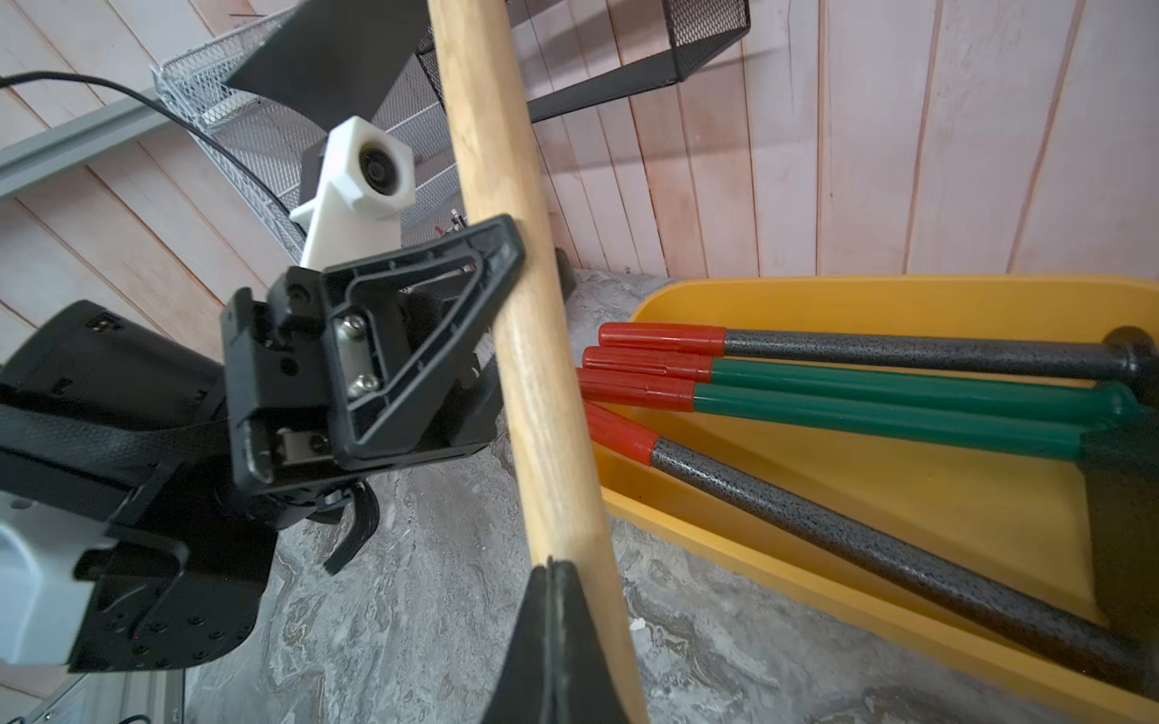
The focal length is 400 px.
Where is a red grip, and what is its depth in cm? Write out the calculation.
Location: (673, 338)
Opposite edges: (599, 334), (724, 342)
Size in the image = sqrt((724 - 599)**2 + (342 - 334)**2) = 125 px
Real size ~ 11.1 cm
Depth = focal length * real size / size in the image = 400 * 11.1 / 125 = 35.5 cm
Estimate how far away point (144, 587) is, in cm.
16.4
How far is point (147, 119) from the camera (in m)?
0.441
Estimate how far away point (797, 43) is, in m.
0.373
